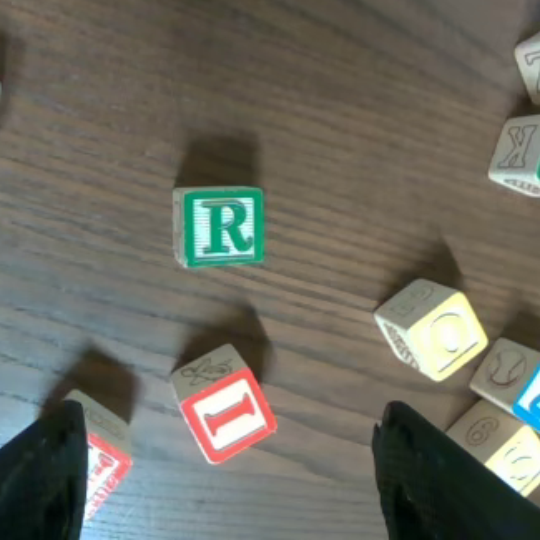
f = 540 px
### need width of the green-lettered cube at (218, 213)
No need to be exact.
32 mm or so.

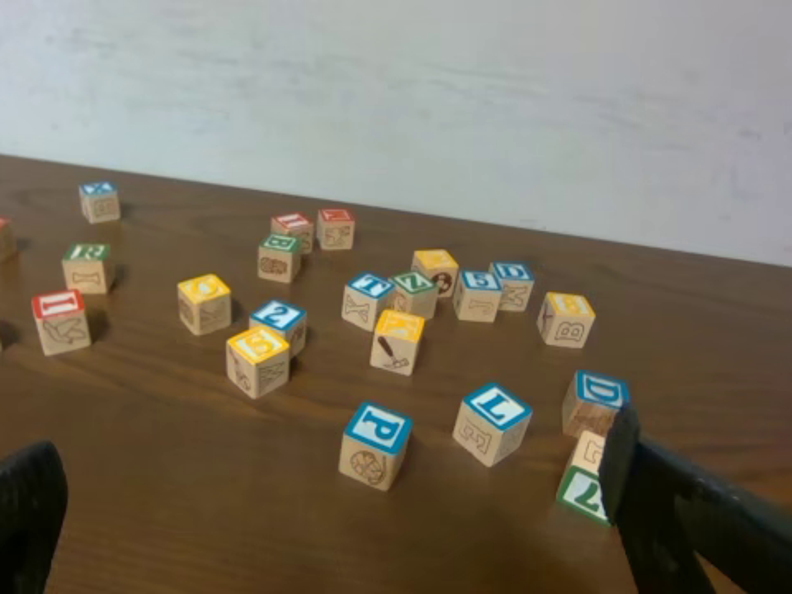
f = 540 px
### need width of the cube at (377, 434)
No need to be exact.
33 mm or so.

